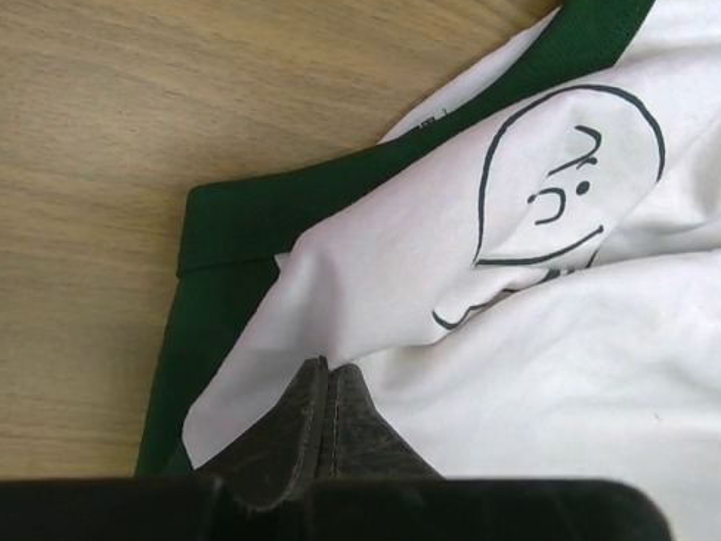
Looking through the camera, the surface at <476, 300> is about 18 centimetres away.
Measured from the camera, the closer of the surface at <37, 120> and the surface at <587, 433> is the surface at <37, 120>.
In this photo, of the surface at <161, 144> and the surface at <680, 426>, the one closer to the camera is the surface at <161, 144>.
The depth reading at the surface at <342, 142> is 20 centimetres.
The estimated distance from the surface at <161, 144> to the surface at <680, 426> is 22 centimetres.
